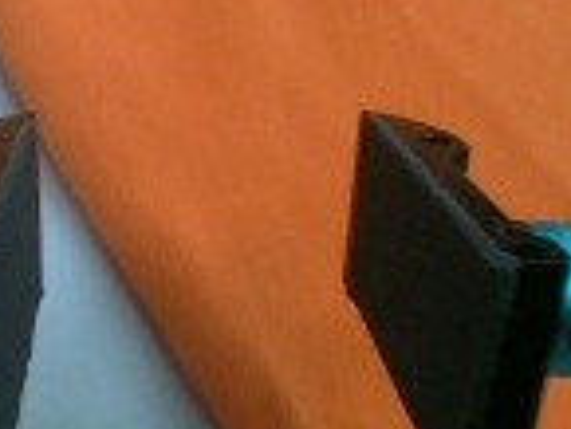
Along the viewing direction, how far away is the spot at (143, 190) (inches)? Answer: About 5.1 inches
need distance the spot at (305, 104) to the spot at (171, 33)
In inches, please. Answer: About 1.1 inches
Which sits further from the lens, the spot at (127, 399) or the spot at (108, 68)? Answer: The spot at (108, 68)
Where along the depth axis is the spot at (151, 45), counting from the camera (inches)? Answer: About 6.2 inches
